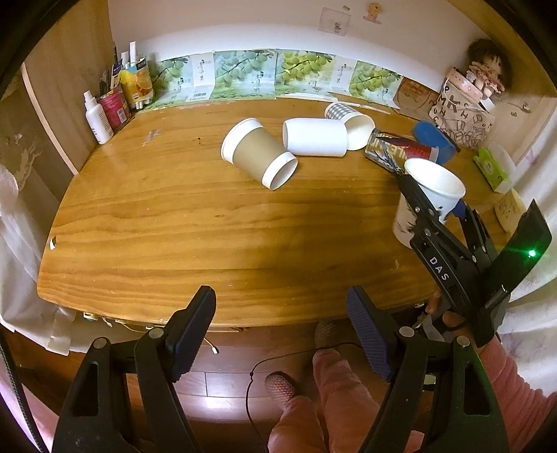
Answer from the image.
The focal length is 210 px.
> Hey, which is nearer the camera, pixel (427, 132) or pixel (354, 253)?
pixel (354, 253)
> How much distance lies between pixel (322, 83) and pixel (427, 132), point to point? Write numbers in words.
thirty centimetres
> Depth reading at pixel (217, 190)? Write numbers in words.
twenty-seven centimetres
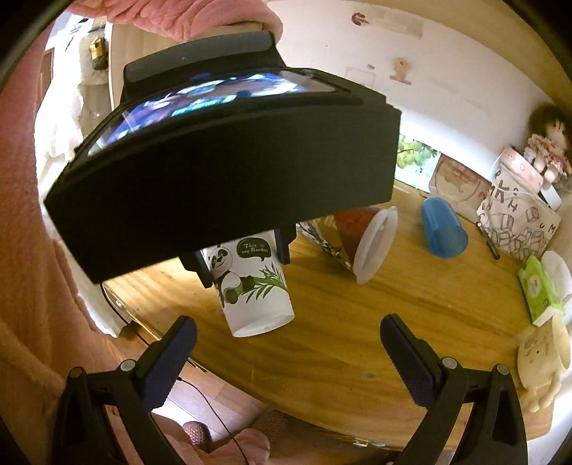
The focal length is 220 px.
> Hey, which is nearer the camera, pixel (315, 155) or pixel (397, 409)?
pixel (315, 155)
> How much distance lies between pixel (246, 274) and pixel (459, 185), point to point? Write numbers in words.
fifty-six centimetres
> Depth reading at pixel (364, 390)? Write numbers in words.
sixteen centimetres
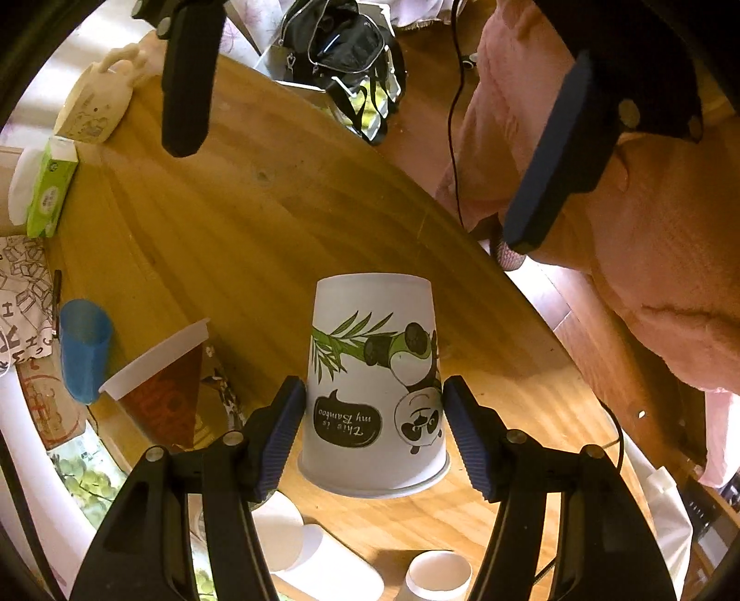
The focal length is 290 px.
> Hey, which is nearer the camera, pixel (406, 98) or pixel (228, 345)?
pixel (228, 345)
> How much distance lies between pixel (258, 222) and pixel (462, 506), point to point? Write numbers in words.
twenty-four centimetres
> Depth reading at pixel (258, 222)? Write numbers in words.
sixteen centimetres
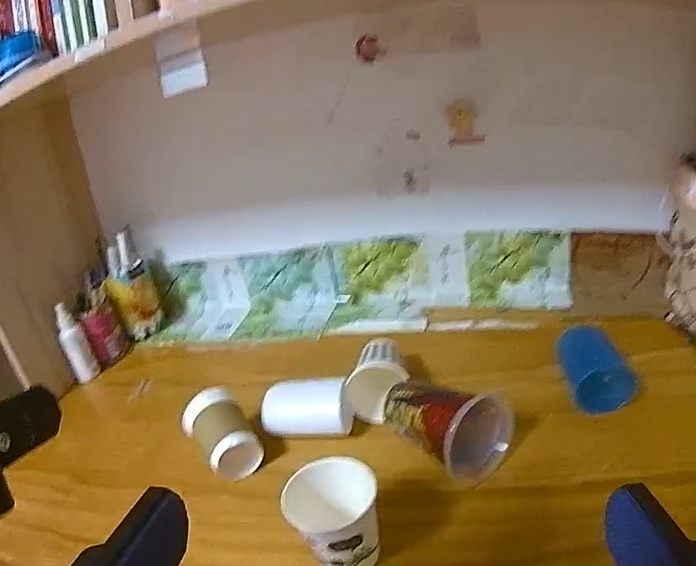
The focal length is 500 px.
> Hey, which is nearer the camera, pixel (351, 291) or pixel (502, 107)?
pixel (502, 107)
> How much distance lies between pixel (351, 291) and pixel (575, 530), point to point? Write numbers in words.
fifty-two centimetres
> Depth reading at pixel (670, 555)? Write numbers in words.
seven centimetres
